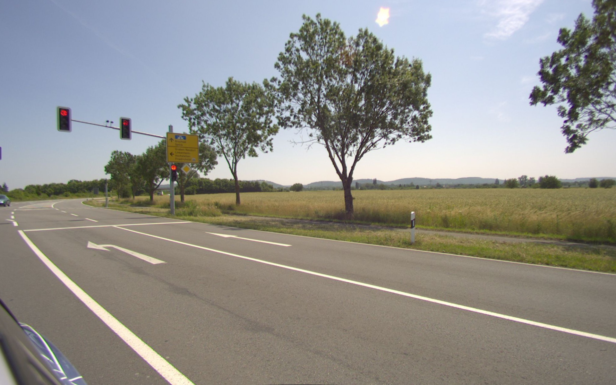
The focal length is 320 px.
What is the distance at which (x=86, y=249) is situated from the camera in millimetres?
8572

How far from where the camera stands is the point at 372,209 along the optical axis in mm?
21874

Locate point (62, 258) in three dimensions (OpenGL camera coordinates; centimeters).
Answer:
(-559, -151, -744)

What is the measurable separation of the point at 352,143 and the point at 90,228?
1539cm

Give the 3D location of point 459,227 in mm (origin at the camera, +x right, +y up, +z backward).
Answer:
(8026, -1792, -16380)

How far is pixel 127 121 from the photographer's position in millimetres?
20127

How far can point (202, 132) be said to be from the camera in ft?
98.0

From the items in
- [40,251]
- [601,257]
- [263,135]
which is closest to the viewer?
[601,257]

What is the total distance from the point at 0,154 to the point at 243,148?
25414mm

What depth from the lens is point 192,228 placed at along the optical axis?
14.4 metres

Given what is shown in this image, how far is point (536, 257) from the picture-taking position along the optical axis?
7334 mm

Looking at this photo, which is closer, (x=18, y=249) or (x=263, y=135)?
(x=18, y=249)

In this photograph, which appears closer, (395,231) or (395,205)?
(395,231)

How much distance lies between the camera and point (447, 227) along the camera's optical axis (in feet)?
53.8

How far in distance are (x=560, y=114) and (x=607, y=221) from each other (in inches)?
197

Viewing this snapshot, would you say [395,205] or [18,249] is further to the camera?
[395,205]

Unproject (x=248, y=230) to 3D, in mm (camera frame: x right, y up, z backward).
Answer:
(-2373, -1661, -13829)

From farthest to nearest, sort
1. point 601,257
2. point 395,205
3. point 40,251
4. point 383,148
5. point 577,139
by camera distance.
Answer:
point 395,205
point 383,148
point 577,139
point 40,251
point 601,257

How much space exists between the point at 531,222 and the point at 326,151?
11.7 metres

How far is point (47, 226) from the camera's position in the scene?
49.4 feet

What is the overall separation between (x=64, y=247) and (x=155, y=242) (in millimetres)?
2293

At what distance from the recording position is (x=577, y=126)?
14.5m

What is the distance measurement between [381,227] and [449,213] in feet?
18.8
